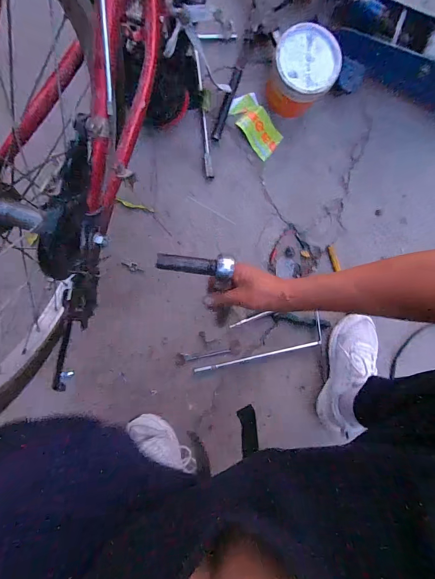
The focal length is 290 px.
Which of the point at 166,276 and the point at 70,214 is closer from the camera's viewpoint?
the point at 70,214

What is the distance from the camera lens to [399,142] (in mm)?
664

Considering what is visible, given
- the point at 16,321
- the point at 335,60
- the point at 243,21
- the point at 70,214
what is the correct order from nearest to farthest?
the point at 70,214, the point at 16,321, the point at 335,60, the point at 243,21

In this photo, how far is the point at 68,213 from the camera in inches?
10.63

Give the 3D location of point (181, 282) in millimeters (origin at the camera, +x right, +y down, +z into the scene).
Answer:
(-78, -15, 639)

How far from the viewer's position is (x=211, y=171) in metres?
0.626

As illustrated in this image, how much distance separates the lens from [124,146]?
35.3cm

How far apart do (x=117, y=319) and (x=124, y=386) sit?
0.143 metres

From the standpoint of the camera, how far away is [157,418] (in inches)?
25.07

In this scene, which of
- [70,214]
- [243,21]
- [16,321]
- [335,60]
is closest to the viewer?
[70,214]

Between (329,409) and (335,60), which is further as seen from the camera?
(329,409)

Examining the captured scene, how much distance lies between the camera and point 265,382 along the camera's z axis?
2.252 feet

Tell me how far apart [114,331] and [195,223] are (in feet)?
0.944

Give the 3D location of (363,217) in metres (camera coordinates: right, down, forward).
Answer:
(0.335, -0.165, 0.670)

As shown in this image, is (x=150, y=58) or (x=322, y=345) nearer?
(x=150, y=58)

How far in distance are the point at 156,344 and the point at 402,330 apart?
0.554 meters

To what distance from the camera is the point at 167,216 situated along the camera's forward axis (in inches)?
24.66

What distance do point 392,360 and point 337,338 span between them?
6.20 inches

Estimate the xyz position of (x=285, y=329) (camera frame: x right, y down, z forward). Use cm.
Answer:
(15.4, 9.0, 66.5)

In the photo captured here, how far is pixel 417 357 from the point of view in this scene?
62.9 cm

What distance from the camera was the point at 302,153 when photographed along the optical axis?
651mm

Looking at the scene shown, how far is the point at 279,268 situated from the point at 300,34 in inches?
17.06

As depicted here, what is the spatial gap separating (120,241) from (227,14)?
496 millimetres
